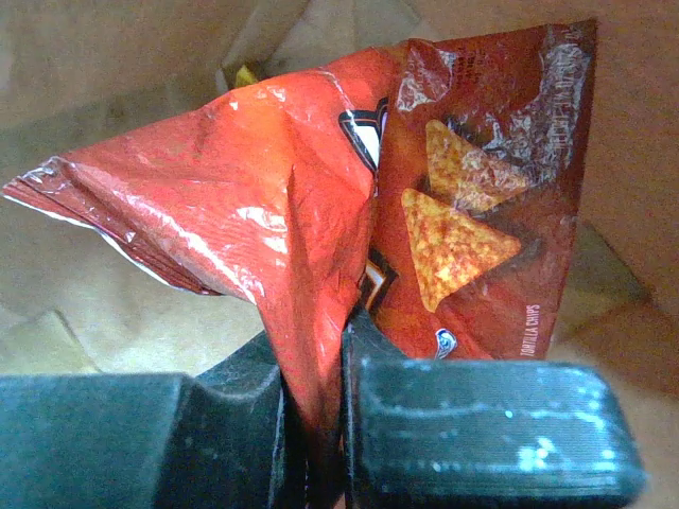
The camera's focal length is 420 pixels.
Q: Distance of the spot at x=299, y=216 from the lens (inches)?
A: 4
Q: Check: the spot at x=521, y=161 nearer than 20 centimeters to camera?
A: Yes.
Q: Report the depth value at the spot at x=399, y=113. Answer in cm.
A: 16
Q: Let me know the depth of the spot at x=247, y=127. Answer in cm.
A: 10
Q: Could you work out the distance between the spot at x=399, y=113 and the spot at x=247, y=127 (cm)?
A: 8
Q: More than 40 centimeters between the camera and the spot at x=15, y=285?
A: No.
